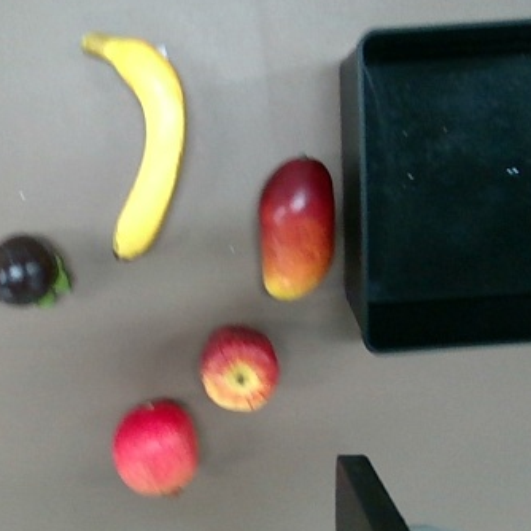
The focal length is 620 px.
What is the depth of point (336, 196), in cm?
54.8
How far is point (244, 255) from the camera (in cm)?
55.9
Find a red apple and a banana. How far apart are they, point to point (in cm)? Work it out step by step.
Red apple: at (155, 434), depth: about 53.1 cm
Banana: at (145, 69), depth: about 49.9 cm
Gap in the image plane: about 30.6 cm
Depth gap = 53.1 - 49.9 = 3.2 cm
Distance = sqrt(gap in the image plane^2 + depth gap^2) = sqrt(30.6^2 + 3.2^2) = 30.8 cm
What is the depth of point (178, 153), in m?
0.512
